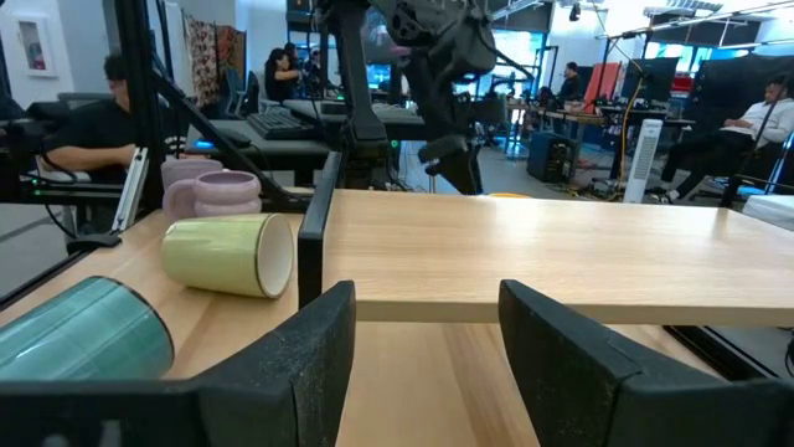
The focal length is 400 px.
Is 50cm more than the distance from the fingertips to the pale yellow-green mug at (x=227, y=253)?

Yep

Is 15cm more than the distance from the fingertips to the dark teal mug at (x=92, y=335)?

Nope

